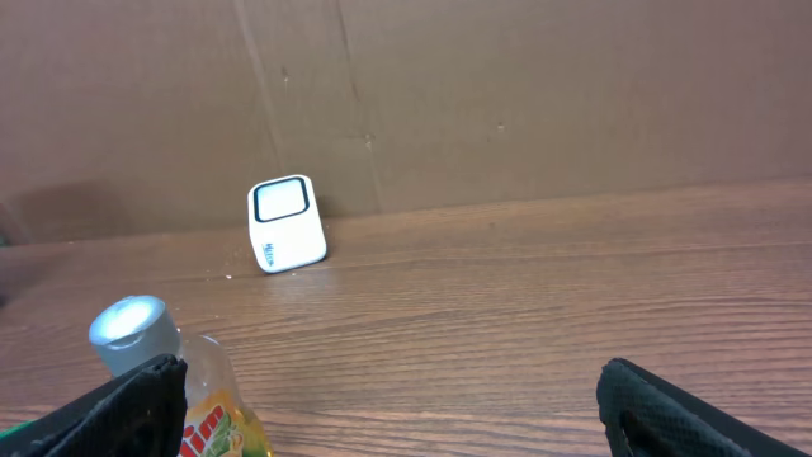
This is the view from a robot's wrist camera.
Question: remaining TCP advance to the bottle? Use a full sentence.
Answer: Counting only the direction the gripper points, the bottle is ahead of the jaw tips by 2.8 inches.

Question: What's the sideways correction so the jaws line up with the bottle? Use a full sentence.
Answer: For the fingers to line up with the bottle, the hand should shift 4.6 inches left.

